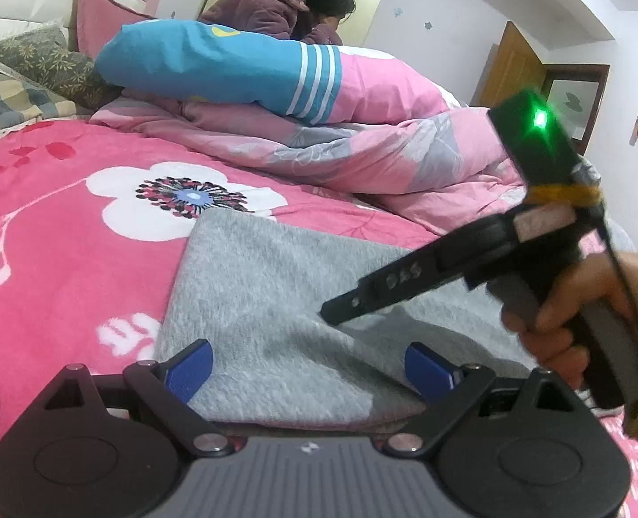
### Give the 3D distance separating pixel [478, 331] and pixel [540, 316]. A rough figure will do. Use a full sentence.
The vector from pixel [478, 331] to pixel [540, 316] has a length of 116 millimetres.

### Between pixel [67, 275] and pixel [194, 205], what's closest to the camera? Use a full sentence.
Between pixel [67, 275] and pixel [194, 205], the one that comes first in depth is pixel [67, 275].

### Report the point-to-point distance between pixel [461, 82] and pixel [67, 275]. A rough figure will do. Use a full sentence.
The 3D distance between pixel [461, 82] and pixel [67, 275] comes to 2864 millimetres.

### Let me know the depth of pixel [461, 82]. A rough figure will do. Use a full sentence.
Looking through the camera, pixel [461, 82] is about 2242 millimetres away.

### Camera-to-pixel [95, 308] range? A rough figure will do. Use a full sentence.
The range from the camera to pixel [95, 308] is 154 millimetres.

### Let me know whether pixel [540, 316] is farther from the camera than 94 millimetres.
yep

